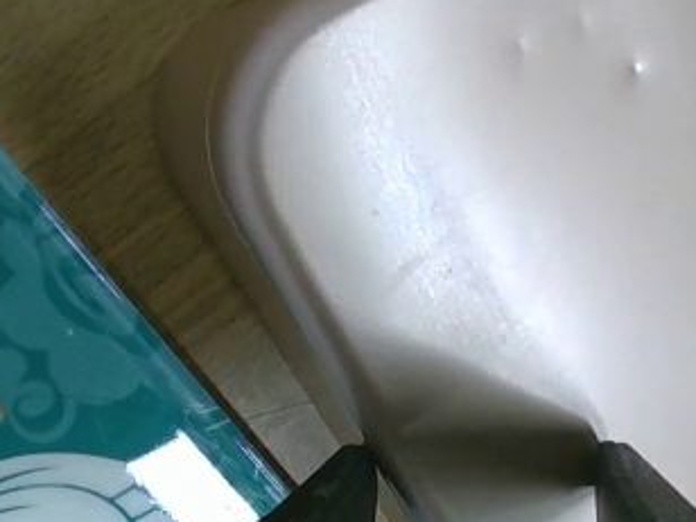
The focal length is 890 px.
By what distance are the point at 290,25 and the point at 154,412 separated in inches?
3.44

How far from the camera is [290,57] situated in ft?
0.403

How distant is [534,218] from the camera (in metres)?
0.137

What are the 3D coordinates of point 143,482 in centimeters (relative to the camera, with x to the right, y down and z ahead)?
(-4.0, 4.4, 18.0)

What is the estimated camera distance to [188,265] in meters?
0.179

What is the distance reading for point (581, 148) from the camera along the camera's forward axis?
137 mm

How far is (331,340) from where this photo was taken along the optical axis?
132mm

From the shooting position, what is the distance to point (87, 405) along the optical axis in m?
0.174

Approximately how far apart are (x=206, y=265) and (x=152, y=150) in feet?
0.078

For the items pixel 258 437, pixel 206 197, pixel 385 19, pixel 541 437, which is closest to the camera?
pixel 385 19

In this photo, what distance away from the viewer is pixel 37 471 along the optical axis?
0.566 feet

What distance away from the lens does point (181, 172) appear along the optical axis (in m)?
0.168

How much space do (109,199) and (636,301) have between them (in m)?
0.097

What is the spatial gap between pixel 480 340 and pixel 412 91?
1.55 inches

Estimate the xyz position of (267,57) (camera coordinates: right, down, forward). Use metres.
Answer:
(-0.010, -0.027, 0.123)

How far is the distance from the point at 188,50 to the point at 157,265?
0.040 m

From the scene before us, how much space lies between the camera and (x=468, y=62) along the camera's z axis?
12.8cm

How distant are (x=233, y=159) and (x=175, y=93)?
1.76 inches

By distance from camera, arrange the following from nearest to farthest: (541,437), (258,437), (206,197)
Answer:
(541,437) < (206,197) < (258,437)

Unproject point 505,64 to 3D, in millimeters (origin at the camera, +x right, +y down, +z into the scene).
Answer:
(23, -28, 130)

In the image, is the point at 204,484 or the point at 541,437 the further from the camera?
the point at 204,484

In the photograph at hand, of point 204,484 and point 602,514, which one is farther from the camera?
point 204,484

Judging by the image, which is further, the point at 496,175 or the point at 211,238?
the point at 211,238
